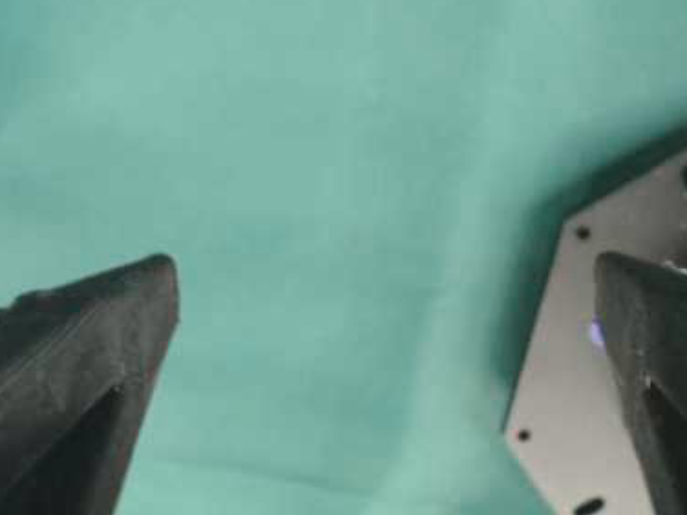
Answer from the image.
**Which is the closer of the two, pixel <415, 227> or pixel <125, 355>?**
pixel <125, 355>

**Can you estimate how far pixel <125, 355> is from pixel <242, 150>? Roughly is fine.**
approx. 0.26 m

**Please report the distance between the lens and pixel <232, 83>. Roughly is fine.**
approx. 0.39 m

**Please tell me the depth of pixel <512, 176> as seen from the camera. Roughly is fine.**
approx. 0.40 m

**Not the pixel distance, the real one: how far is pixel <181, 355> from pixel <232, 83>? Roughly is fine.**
approx. 0.10 m

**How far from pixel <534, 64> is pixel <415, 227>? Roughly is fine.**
approx. 0.07 m

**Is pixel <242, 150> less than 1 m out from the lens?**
yes

